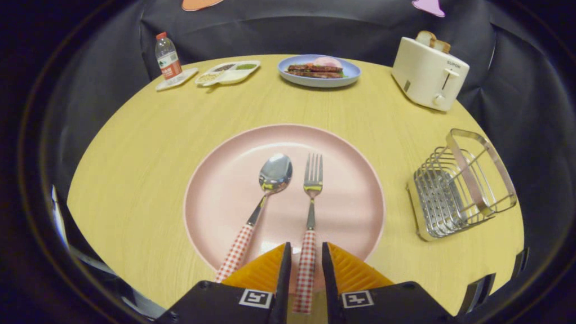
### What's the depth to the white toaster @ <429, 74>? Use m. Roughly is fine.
approx. 0.24 metres

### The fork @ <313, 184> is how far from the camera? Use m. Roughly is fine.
approx. 0.19 metres

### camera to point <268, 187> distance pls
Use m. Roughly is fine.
approx. 0.19 metres

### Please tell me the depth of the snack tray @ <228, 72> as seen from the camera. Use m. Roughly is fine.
approx. 0.40 metres

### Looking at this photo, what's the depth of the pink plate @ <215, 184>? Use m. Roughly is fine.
approx. 0.20 metres

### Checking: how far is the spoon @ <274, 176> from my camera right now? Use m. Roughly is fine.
approx. 0.20 metres

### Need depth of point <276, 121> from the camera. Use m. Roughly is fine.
approx. 0.28 metres

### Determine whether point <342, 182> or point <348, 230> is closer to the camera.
point <348, 230>

